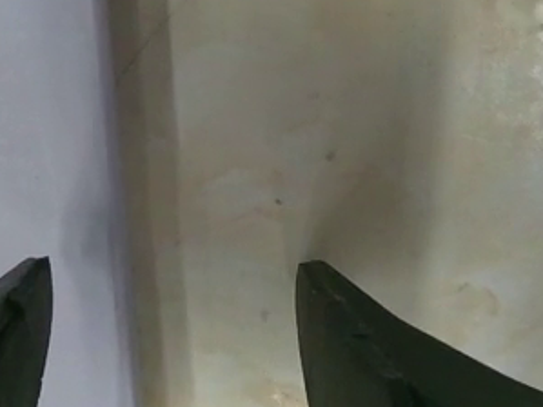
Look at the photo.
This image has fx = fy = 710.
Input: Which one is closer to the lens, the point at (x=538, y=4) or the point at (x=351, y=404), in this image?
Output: The point at (x=351, y=404)
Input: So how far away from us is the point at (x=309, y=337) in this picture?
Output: 0.136 meters
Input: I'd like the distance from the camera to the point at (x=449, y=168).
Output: 0.140 meters
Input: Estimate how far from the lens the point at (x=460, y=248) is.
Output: 0.146 meters
